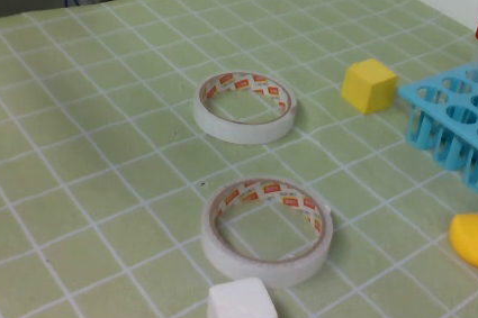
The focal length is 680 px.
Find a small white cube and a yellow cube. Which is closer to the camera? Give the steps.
Small white cube: pixel (240, 306), depth: about 41.5 cm
Yellow cube: pixel (370, 81), depth: about 63.8 cm
Compare the depths: 41.5 < 63.8
Answer: small white cube
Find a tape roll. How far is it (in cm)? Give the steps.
Position in the image: (285, 272)
Edge pixels: (203, 217), (329, 244)
Span in the image = sqrt((329 - 203)^2 + (244 - 217)^2) = 129 px
Physical span: about 9.2 cm
Depth = focal length * physical span / span in the image = 680 * 9.2 / 129 = 48.5 cm
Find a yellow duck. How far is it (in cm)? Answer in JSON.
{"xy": [472, 230], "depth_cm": 50.0}
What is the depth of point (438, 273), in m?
0.490
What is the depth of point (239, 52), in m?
0.725
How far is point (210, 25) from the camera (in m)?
0.769
